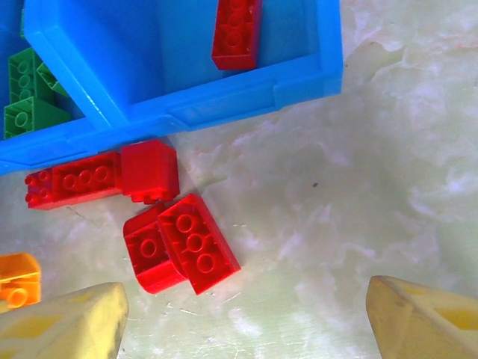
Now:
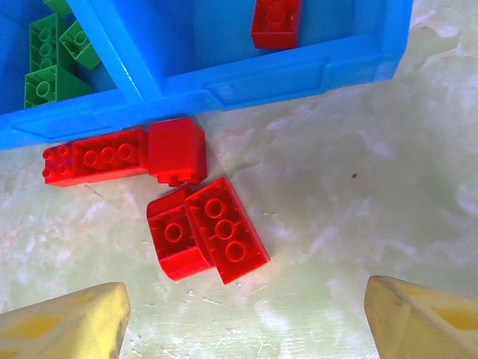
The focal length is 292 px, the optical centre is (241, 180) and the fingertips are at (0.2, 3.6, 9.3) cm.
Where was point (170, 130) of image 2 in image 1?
[141, 152]
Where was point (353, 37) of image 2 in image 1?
[302, 58]
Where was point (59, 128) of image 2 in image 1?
[38, 155]
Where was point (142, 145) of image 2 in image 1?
[116, 167]
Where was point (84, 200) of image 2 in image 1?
[67, 222]
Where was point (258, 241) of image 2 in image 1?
[226, 252]
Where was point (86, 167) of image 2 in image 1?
[66, 191]
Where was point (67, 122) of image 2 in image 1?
[45, 149]
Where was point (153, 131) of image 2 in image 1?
[125, 153]
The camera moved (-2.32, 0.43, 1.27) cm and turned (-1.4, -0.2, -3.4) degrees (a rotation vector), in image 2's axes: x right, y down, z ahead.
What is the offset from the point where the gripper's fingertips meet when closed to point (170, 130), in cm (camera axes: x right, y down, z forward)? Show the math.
In image 1: (141, 152)
Lens distortion: small
Without the rotation = (141, 152) rotated by (1.4, 0.2, 3.4) degrees = (144, 139)
Parallax in x = 144 - 170 = -26 px
Pixels from centre = 144 - 241 = -97 px
Depth = (focal length * move right - pixels from centre * move ahead) / parallax = (292 * (-2.32) - (-97) * 1.27) / (-26) = (-677.44 - (-123.19)) / (-26) = -554.25 / (-26) = 21.3 cm
Right of the camera = (x - centre x) * depth / focal length = (170 - 241) * 21.3 / 292 = -5.2 cm
Down from the camera = (y - centre y) * depth / focal length = (130 - 180) * 21.3 / 292 = -3.6 cm
From the fingertips = (right, down, depth) - fingertips = (-5.2, -3.6, 21.3) - (0.2, 3.6, 9.3) = (-5.4, -7.2, 12.0) cm
Between the fingers? no
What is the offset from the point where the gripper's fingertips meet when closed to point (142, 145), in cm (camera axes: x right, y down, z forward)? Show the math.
In image 1: (116, 167)
Lens distortion: small
Without the rotation = (116, 167) rotated by (1.4, 0.2, 3.4) degrees = (118, 153)
Parallax in x = 118 - 142 = -24 px
Pixels from centre = 118 - 241 = -123 px
Depth = (focal length * move right - pixels from centre * move ahead) / parallax = (292 * (-2.32) - (-123) * 1.27) / (-24) = (-677.44 - (-156.21)) / (-24) = -521.23 / (-24) = 21.7 cm
Right of the camera = (x - centre x) * depth / focal length = (142 - 241) * 21.7 / 292 = -7.4 cm
Down from the camera = (y - centre y) * depth / focal length = (145 - 180) * 21.7 / 292 = -2.6 cm
From the fingertips = (right, down, depth) - fingertips = (-7.4, -2.6, 21.7) - (0.2, 3.6, 9.3) = (-7.6, -6.2, 12.4) cm
Between the fingers? no
